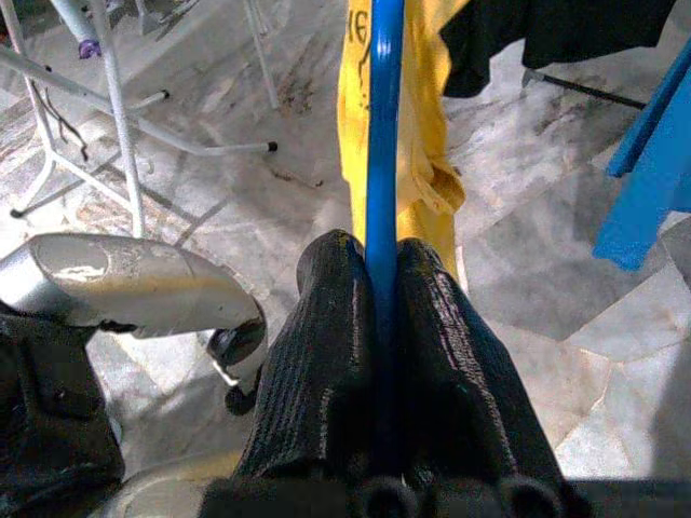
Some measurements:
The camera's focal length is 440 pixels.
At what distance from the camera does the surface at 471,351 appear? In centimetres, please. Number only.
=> 6.1
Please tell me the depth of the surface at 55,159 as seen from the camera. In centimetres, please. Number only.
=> 113.8
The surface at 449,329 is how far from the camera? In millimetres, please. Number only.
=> 64
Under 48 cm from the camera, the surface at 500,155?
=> No.
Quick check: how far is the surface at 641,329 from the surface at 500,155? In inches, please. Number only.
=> 20.4
